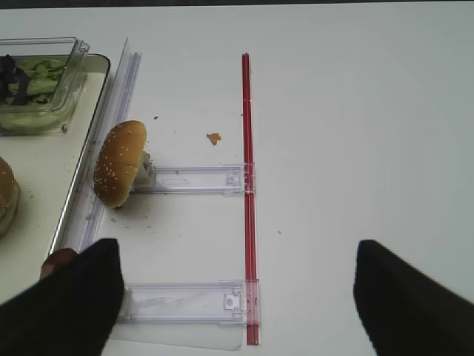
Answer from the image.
Which way in the image, up or down, should the robot move the thin red strip at 250,251 to put it at the crumb at 215,137? -> up
To get to the crumb at 215,137, must the domed sesame bun at 117,165 move right or left in the picture? -> right
left or right: which way does the thin red strip at 250,251 go to reach the domed sesame bun at 117,165? -> left
Tell me whether the thin red strip at 250,251 needs to go down or up in the image to reach the domed sesame bun at 117,165. -> up
